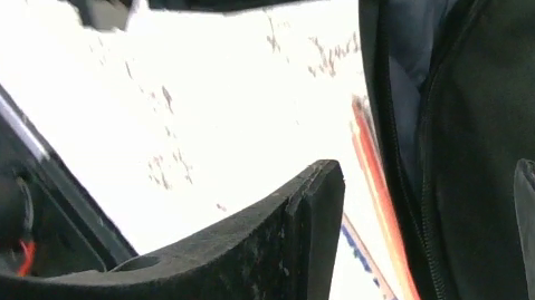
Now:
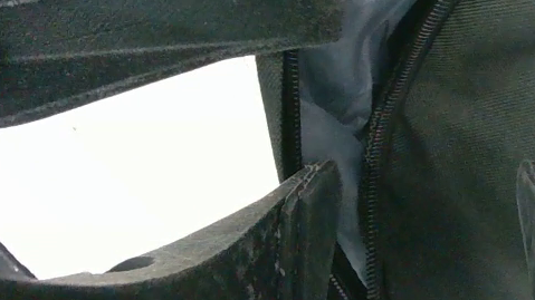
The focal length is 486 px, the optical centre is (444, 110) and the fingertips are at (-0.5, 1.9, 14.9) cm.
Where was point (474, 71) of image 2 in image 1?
[509, 43]
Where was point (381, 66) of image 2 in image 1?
[439, 35]
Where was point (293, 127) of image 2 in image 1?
[383, 71]
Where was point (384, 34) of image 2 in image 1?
[445, 8]
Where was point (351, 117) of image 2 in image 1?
[415, 73]
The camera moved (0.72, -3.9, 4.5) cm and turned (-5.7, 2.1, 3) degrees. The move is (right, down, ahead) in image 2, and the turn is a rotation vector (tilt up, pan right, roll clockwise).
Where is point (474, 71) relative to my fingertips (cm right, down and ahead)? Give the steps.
In image 1: (509, 43)
Lens distortion: small
Without the rotation = (509, 43) rotated by (5.7, -2.1, -3) degrees = (487, -10)
Shift in y = -10 - 71 = -81 px
Pixels from centre = -10 - 110 = -120 px
Depth = (focal length * move down - pixels from centre * move ahead) / shift = (486 * (-3.9) - (-120) * 4.5) / (-81) = (-1895.4 - (-540)) / (-81) = -1355.4 / (-81) = 16.7 cm
Right of the camera = (x - centre x) * depth / focal length = (474 - 444) * 16.7 / 486 = 1.0 cm
Down from the camera = (y - centre y) * depth / focal length = (71 - 110) * 16.7 / 486 = -1.3 cm
From the fingertips = (right, down, depth) - fingertips = (1.0, -1.3, 16.7) - (-0.5, 1.9, 14.9) = (1.5, -3.2, 1.8) cm
If I closed now, would that point be between the fingertips? no
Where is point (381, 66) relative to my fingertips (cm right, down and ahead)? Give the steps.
In image 1: (439, 35)
Lens distortion: small
Without the rotation = (439, 35) rotated by (5.7, -2.1, -3) degrees = (416, -15)
Shift in y = -15 - 66 = -81 px
Pixels from centre = -15 - 110 = -125 px
Depth = (focal length * move down - pixels from centre * move ahead) / shift = (486 * (-3.9) - (-125) * 4.5) / (-81) = (-1895.4 - (-562.5)) / (-81) = -1332.9 / (-81) = 16.5 cm
Right of the camera = (x - centre x) * depth / focal length = (381 - 444) * 16.5 / 486 = -2.1 cm
Down from the camera = (y - centre y) * depth / focal length = (66 - 110) * 16.5 / 486 = -1.5 cm
From the fingertips = (right, down, depth) - fingertips = (-2.1, -1.5, 16.5) - (-0.5, 1.9, 14.9) = (-1.6, -3.4, 1.6) cm
If I closed now, would that point be between the fingertips? no
